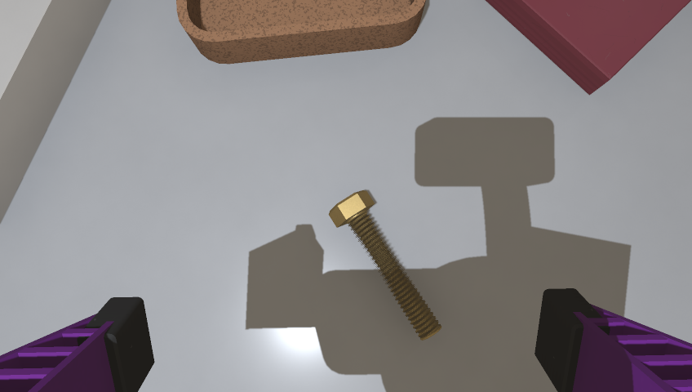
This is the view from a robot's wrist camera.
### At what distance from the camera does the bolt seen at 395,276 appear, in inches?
11.1in

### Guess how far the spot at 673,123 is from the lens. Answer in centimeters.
31.4cm

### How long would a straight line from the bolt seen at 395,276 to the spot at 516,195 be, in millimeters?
101mm

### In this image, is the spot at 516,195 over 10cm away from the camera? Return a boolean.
true

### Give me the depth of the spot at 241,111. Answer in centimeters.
31.9cm

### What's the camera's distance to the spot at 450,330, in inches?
11.5in

